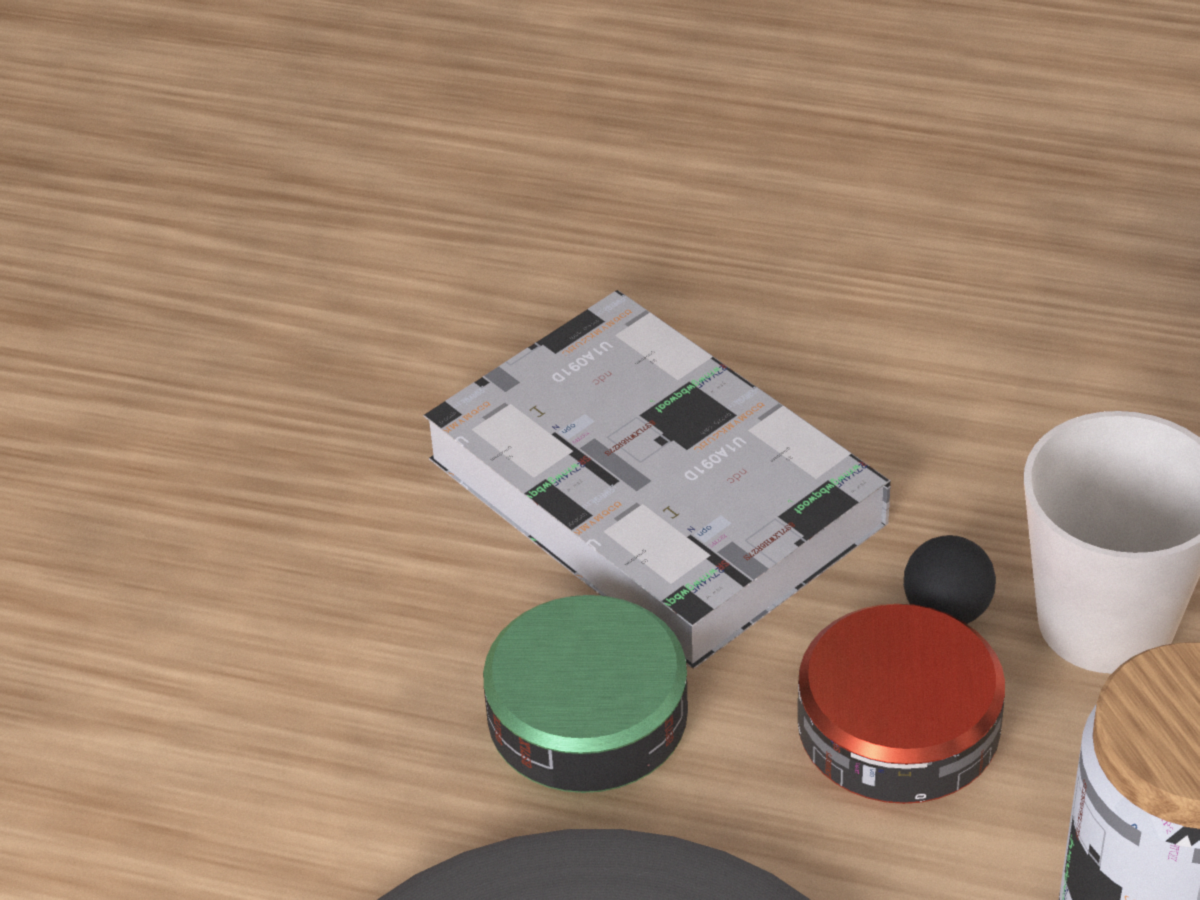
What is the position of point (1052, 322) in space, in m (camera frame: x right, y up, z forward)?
(0.220, 0.062, 1.282)

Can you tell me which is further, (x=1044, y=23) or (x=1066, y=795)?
(x=1044, y=23)

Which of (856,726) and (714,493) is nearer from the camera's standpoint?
(856,726)

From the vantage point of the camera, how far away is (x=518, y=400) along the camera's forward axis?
47.91 inches

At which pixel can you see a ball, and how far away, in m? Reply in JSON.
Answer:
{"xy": [950, 577], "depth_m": 1.122}

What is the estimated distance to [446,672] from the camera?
1142mm

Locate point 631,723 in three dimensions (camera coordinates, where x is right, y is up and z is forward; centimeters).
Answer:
(1.3, -11.1, 107.4)

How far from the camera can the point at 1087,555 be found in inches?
41.89

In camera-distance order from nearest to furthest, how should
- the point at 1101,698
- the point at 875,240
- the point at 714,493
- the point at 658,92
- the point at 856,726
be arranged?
1. the point at 1101,698
2. the point at 856,726
3. the point at 714,493
4. the point at 875,240
5. the point at 658,92

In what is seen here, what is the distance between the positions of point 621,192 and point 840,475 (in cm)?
25.6

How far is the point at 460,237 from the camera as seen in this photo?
4.410 feet

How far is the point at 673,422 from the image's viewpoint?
1.203m

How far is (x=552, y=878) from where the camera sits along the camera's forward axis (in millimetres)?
1047

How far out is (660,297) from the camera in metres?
1.306

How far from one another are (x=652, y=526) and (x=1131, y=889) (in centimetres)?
30.0

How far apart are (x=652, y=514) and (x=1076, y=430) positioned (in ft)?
0.618

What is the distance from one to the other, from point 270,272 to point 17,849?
0.361 meters

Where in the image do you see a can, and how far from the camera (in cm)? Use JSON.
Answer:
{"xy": [586, 693], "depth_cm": 108.6}

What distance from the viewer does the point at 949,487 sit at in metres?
1.208
